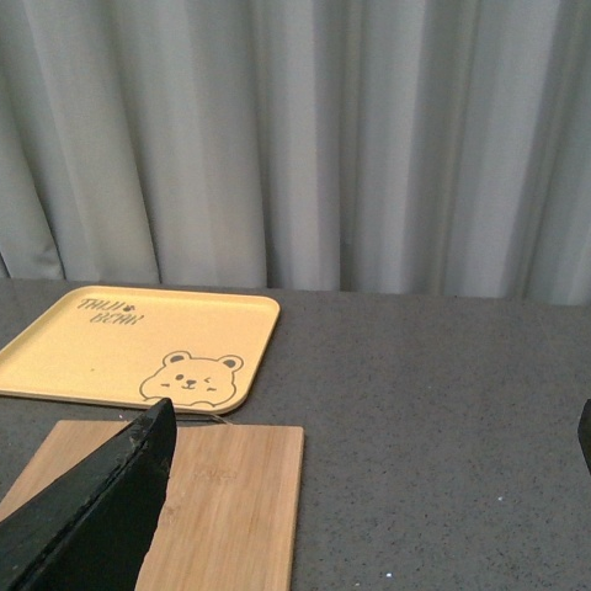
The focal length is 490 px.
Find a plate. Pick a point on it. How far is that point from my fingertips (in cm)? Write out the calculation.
Where the fingertips would meet: at (365, 411), depth ~ 10.0 cm
Plate: at (108, 345), depth ~ 59.6 cm
Ahead = object depth - fingertip depth = 59.6 - 10.0 = 49.6 cm
Right of the fingertips ~ -27.4 cm
Down from the fingertips ~ 3.1 cm
Distance = sqrt(ahead**2 + right**2 + down**2) = sqrt(49.6**2 + (-27.4)**2 + 3.1**2) = 56.7 cm
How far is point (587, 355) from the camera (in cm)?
59.0
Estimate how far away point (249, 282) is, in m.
0.730
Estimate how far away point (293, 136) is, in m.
0.626
